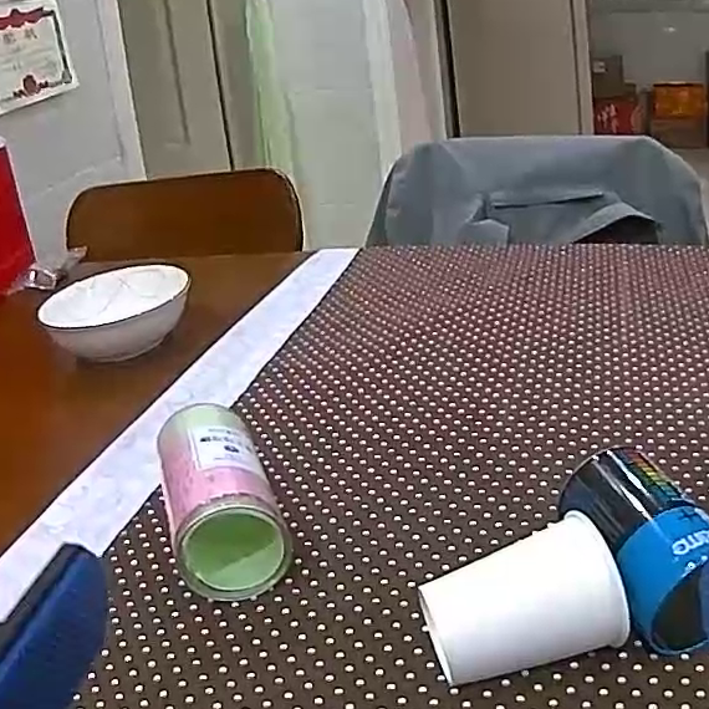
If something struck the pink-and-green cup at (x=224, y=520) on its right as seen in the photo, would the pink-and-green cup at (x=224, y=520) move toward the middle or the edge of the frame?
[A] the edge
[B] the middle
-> [A]
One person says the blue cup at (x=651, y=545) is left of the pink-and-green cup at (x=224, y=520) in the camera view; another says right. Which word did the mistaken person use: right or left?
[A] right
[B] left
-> [B]
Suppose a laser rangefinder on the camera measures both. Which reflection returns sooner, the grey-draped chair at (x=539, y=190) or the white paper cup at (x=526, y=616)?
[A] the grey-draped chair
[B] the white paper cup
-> [B]
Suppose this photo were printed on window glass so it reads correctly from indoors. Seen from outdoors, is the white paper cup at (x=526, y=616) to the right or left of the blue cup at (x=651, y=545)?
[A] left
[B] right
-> [B]
